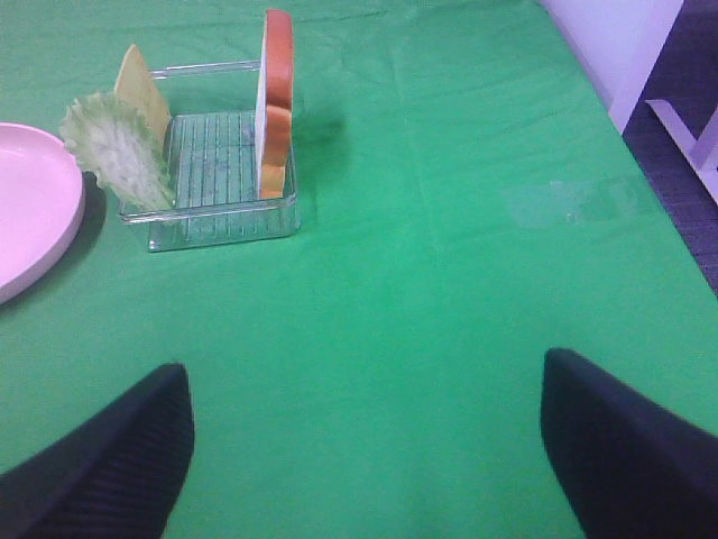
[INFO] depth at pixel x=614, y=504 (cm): 9.3
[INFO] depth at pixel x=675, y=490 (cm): 7.5
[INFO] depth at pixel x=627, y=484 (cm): 8.8
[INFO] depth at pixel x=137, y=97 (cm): 48.9
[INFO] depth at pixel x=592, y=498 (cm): 10.0
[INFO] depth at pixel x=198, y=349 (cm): 39.5
